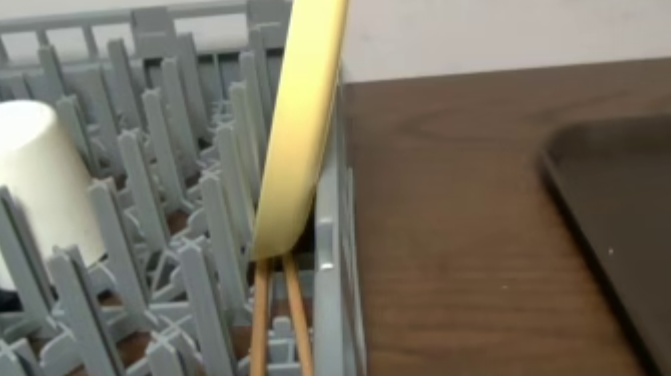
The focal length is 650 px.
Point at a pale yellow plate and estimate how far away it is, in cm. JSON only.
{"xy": [317, 21], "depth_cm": 25.0}
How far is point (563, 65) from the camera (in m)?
0.61
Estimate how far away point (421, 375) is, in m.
0.31
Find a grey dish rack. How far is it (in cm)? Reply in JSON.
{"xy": [161, 101], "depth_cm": 39.9}
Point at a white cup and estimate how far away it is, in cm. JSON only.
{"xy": [7, 147], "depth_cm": 32.0}
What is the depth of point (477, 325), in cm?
33.4
